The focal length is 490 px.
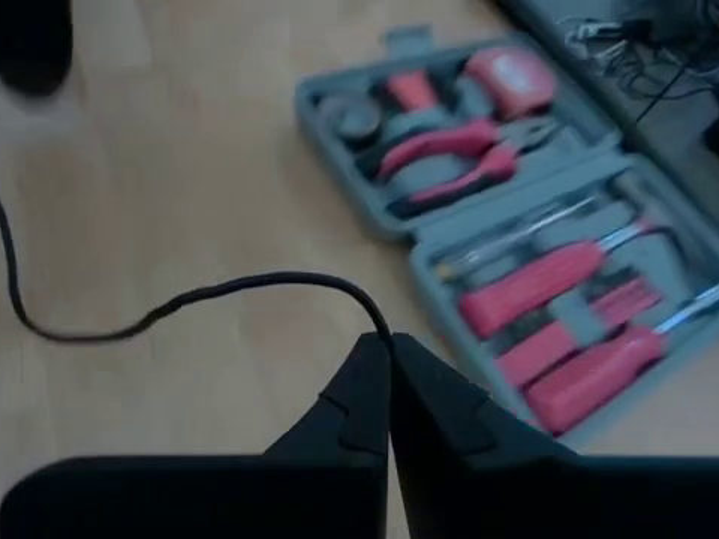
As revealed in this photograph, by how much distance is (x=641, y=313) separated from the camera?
0.279 metres

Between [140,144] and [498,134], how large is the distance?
0.729ft

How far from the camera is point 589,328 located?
265 millimetres

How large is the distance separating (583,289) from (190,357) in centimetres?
21.4

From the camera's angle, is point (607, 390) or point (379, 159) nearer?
point (607, 390)

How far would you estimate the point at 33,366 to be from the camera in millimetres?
206

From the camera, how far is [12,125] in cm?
26.2

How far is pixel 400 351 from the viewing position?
9.4cm

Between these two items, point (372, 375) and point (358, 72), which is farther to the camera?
point (358, 72)

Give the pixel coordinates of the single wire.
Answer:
(336,282)

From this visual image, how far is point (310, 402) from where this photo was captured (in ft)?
0.751

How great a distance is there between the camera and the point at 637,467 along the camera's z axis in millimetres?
36

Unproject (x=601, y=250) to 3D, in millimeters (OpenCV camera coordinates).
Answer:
(143, -11, 293)

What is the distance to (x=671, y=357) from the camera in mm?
259

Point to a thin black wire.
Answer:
(83, 339)

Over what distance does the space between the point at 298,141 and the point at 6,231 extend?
16.7 cm

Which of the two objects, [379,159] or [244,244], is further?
[379,159]

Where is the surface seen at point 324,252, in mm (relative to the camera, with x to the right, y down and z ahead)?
(-20, -10, 271)

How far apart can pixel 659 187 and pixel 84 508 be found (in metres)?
0.375
